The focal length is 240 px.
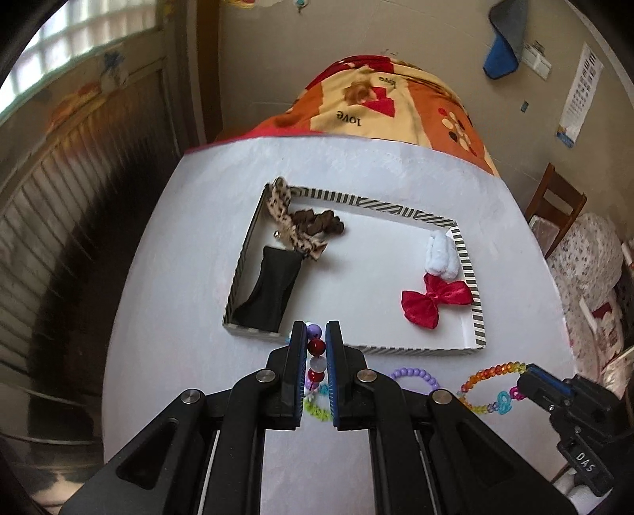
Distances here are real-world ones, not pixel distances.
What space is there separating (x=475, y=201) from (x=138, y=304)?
63.9 cm

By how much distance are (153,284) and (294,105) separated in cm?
48.5

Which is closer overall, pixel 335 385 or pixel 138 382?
pixel 335 385

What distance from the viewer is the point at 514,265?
0.399 m

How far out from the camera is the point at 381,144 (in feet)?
1.376

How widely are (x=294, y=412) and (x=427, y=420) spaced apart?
4.3 centimetres

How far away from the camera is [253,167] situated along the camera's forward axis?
0.385 meters

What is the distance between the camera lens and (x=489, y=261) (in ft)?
1.276

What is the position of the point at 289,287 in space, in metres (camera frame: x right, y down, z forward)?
(-0.033, 0.026, 0.285)

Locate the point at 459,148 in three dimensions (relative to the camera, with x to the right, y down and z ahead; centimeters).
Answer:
(33.7, -27.6, 45.7)

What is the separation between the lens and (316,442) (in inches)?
8.31

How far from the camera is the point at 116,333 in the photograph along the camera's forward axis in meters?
0.229

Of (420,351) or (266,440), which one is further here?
(420,351)

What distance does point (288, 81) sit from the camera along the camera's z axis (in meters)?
0.565

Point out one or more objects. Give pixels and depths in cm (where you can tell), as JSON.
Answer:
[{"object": "purple bracelet", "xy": [415, 372]}, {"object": "red bow", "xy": [432, 301], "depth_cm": 29.9}, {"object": "black band", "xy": [274, 285]}]

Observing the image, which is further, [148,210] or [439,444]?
[148,210]

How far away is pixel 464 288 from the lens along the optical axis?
0.297 m

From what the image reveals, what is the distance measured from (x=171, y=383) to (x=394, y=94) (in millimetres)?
725
